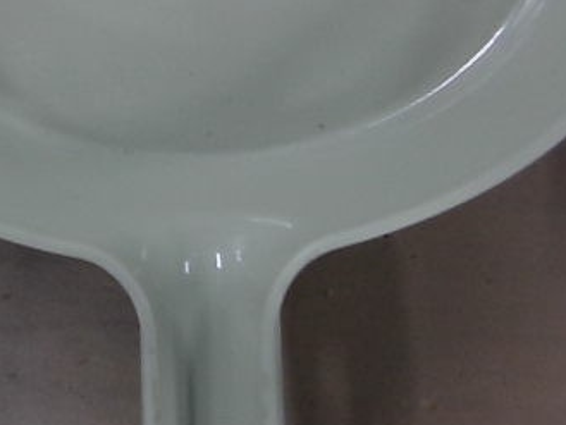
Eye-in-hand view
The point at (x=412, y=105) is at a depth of 23 cm.
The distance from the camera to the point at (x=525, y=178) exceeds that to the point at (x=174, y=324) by 6 cm.
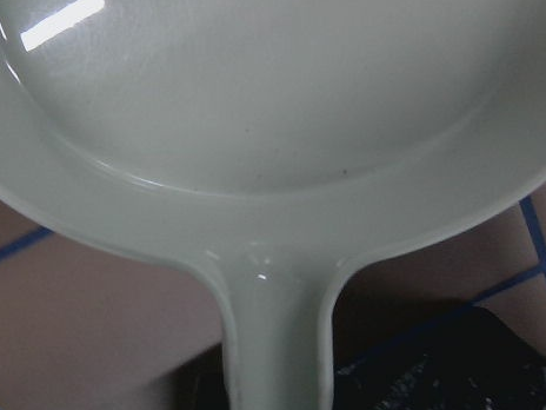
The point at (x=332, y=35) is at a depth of 21 cm.
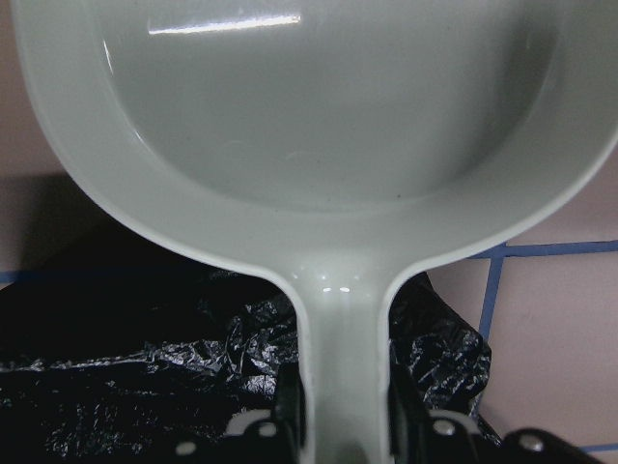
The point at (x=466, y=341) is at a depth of 24 cm.
